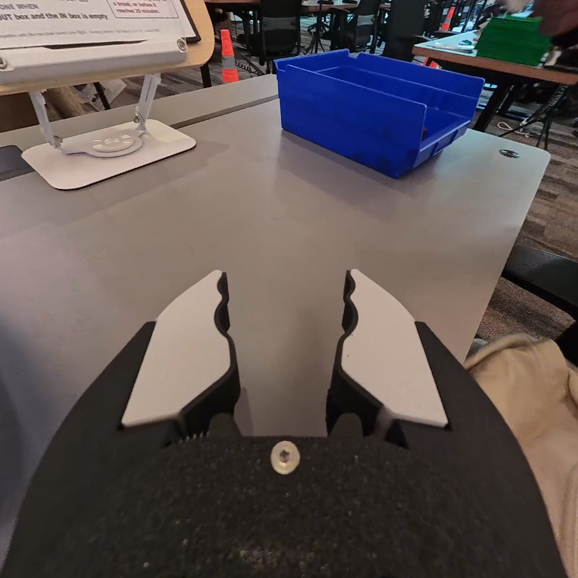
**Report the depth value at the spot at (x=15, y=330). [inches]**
8 in

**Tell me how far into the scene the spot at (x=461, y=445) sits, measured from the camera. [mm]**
54 mm

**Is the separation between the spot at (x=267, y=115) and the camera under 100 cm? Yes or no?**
Yes

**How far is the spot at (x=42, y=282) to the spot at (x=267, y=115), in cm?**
52 cm

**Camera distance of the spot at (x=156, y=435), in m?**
0.06 m

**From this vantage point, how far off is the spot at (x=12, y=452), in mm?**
154 mm

